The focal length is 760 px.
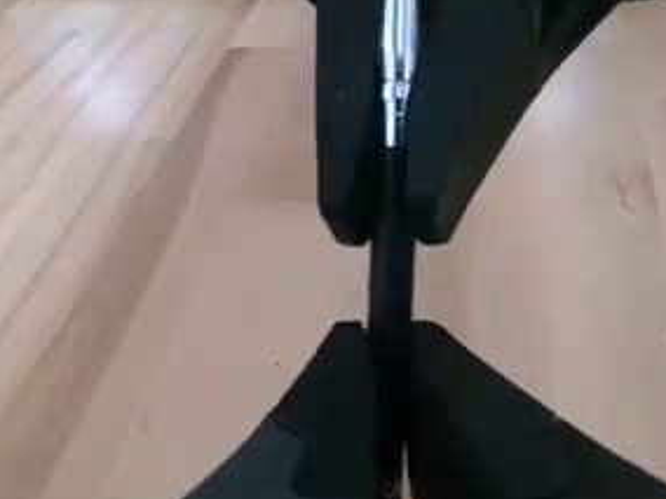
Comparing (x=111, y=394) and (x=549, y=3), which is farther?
(x=111, y=394)

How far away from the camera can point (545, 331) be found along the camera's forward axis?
0.892 feet

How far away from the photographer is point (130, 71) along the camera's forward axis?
445mm

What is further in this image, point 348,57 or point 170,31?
point 170,31

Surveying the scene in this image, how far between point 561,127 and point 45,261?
0.811ft

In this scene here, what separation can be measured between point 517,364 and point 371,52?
180mm

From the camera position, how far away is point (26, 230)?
0.335m

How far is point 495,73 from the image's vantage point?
103mm

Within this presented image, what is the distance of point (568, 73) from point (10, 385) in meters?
0.315

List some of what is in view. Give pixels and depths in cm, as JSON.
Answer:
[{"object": "makeup brush", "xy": [392, 38], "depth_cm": 10.4}]

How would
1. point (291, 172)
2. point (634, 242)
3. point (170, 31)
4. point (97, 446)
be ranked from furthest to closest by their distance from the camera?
point (170, 31) > point (291, 172) > point (634, 242) > point (97, 446)

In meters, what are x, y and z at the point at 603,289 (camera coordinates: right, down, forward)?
(0.101, 0.015, 0.285)

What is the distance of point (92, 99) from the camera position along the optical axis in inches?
16.64

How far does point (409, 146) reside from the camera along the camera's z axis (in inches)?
3.97

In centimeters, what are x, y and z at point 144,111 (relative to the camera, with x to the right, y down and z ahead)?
(-10.3, -7.5, 41.0)

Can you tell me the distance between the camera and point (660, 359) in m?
0.259

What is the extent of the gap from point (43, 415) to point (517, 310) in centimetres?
17.1

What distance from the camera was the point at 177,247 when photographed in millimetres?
320
